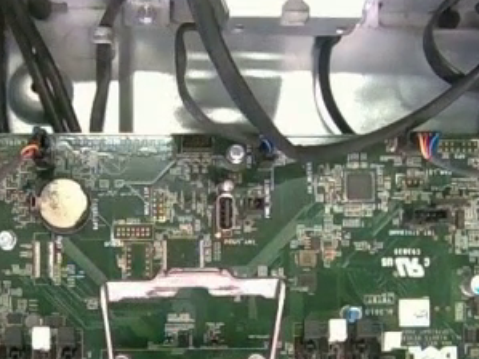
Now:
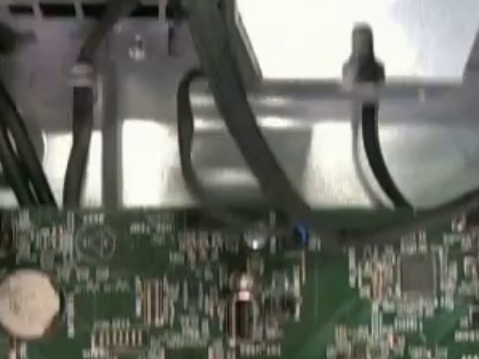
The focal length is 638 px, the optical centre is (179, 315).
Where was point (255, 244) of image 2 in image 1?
[235, 159]
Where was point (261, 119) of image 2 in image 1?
[244, 70]
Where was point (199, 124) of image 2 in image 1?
[195, 73]
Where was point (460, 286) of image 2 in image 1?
[393, 194]
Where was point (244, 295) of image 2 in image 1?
[226, 195]
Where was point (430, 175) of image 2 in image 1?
[373, 113]
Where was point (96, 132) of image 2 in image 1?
[114, 81]
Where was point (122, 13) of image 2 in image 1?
out of view
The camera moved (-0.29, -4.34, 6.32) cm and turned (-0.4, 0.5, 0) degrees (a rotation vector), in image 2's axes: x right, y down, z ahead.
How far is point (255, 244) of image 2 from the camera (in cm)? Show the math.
In image 1: (235, 159)
Lens distortion: small
Corrected for the turn = (235, 159) rotated by (0.4, -0.5, 0) degrees = (229, 154)
Shift in y = 154 - 244 = -90 px
Pixels from centre = 154 - 315 = -161 px
Depth = (focal length * move down - pixels from centre * move ahead) / shift = (638 * (-4.34) - (-161) * 6.32) / (-90) = (-2768.92 - (-1017.52)) / (-90) = -1751.4 / (-90) = 19.5 cm
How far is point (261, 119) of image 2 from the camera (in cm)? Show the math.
In image 1: (244, 70)
Lens distortion: small
Corrected for the turn = (244, 70) rotated by (0.4, -0.5, 0) degrees = (239, 65)
Shift in y = 65 - 119 = -54 px
Pixels from centre = 65 - 315 = -250 px
Depth = (focal length * move down - pixels from centre * move ahead) / shift = (638 * (-4.34) - (-250) * 6.32) / (-54) = (-2768.92 - (-1580)) / (-54) = -1188.92 / (-54) = 22.0 cm
